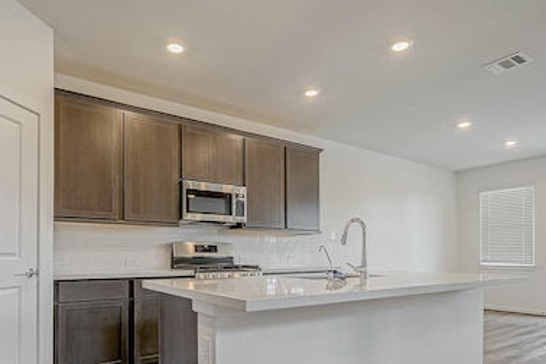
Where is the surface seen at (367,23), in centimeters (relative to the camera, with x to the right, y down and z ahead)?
(63, -105, 279)

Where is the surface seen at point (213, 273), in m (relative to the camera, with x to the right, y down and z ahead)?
(-0.58, 0.89, 3.67)

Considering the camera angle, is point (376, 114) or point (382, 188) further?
point (382, 188)

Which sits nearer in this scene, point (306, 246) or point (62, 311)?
point (62, 311)

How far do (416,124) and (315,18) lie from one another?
2.77 m

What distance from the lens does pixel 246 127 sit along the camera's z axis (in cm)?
483

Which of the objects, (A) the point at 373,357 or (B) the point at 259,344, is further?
(A) the point at 373,357

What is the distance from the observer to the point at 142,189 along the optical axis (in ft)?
11.6

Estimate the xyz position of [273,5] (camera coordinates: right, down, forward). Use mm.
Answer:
(-4, -1095, 2572)

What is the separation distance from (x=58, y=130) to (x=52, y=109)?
0.99 feet

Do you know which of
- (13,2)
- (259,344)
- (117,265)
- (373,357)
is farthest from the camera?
(117,265)

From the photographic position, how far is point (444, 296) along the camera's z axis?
101 inches

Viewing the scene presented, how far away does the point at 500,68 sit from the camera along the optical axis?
3.45m

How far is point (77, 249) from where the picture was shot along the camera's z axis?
134 inches

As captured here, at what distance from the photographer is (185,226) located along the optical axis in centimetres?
402

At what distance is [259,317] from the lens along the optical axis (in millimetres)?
1654

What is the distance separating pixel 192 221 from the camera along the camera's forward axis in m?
3.82

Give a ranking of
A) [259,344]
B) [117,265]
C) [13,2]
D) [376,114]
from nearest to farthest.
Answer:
[259,344] < [13,2] < [117,265] < [376,114]

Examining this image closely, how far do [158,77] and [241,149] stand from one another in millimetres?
1184

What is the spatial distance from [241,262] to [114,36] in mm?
2669

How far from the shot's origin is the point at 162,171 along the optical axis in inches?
145

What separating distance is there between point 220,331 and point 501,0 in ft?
8.32

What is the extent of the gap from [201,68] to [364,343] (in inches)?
99.6
